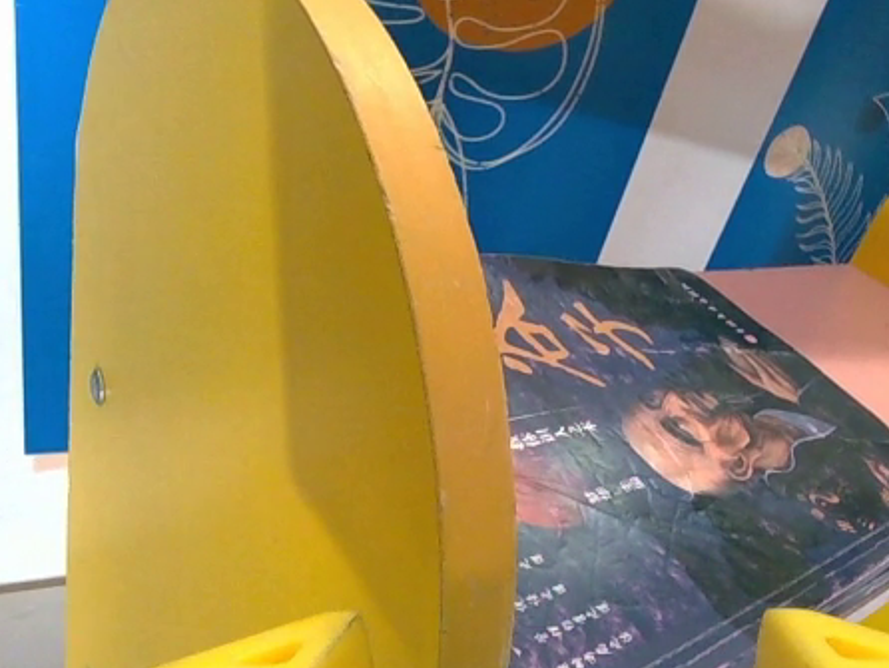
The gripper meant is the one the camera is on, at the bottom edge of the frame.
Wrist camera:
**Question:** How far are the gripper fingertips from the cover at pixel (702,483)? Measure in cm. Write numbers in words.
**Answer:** Thirteen centimetres

